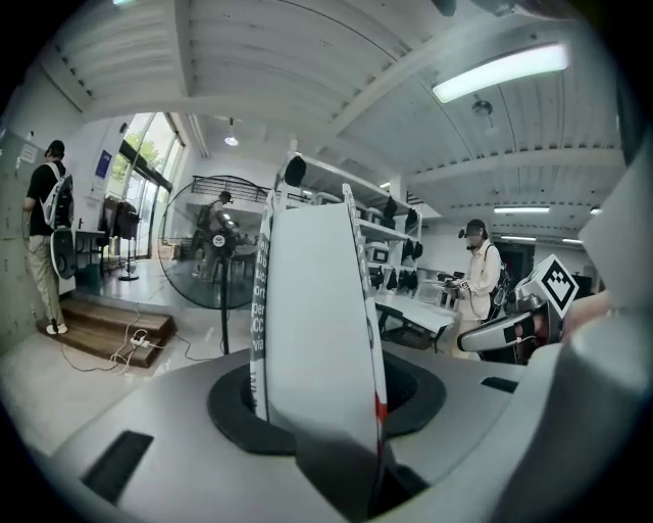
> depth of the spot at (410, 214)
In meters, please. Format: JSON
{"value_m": 1.838}
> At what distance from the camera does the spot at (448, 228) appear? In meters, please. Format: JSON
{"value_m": 3.991}
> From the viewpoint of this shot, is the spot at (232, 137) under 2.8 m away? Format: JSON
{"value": false}
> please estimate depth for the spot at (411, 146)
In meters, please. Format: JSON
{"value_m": 1.876}
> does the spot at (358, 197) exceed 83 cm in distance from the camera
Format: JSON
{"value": true}
